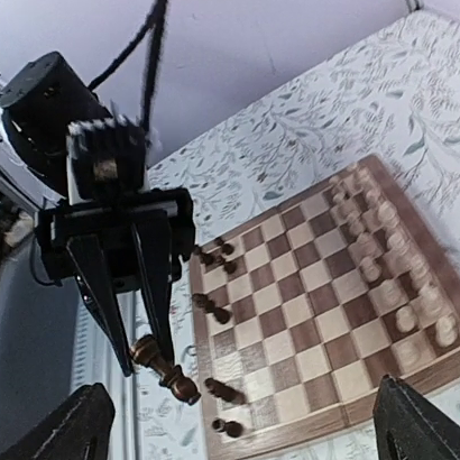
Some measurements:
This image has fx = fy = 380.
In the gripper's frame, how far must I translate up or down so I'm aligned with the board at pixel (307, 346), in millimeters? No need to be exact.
down by 177
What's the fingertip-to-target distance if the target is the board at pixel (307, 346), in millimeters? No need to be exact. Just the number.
271
